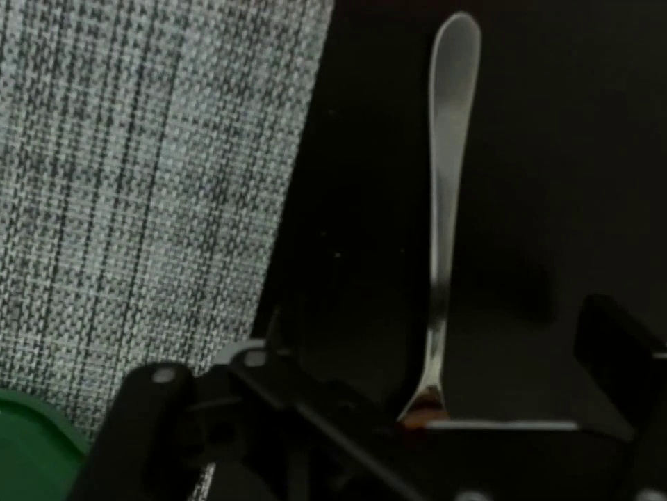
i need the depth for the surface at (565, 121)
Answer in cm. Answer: 15.7 cm.
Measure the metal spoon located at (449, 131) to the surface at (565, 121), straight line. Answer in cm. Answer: 3.7 cm.
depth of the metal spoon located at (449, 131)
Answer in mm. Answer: 154 mm.
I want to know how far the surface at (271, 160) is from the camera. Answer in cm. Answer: 14.9 cm.
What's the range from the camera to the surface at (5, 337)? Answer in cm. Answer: 15.2 cm.
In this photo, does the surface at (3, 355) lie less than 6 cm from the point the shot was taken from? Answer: No.
